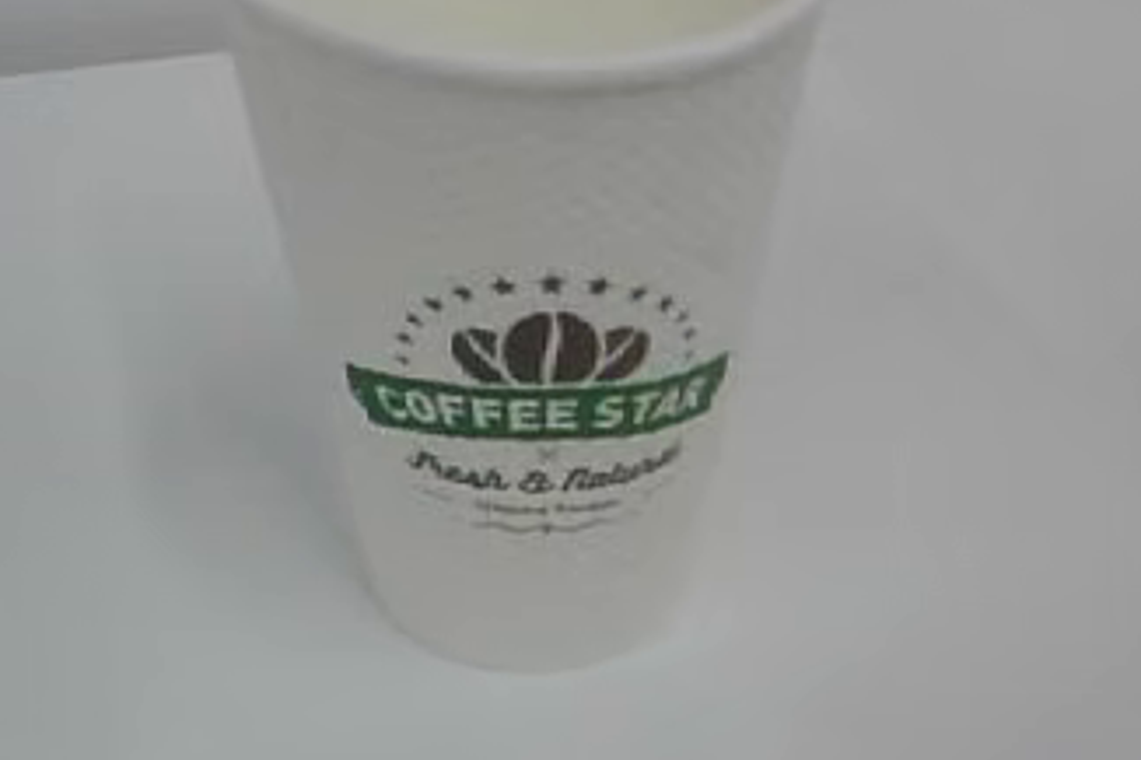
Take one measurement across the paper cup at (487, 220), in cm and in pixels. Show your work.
Physical size ~ 6.8 cm
Endpoints: (296, 273), (785, 139)
Apparent size = sqrt((785 - 296)**2 + (273 - 139)**2) = 507 px
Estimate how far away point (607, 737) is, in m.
0.273
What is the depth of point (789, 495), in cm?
31.7
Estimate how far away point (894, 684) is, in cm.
28.3
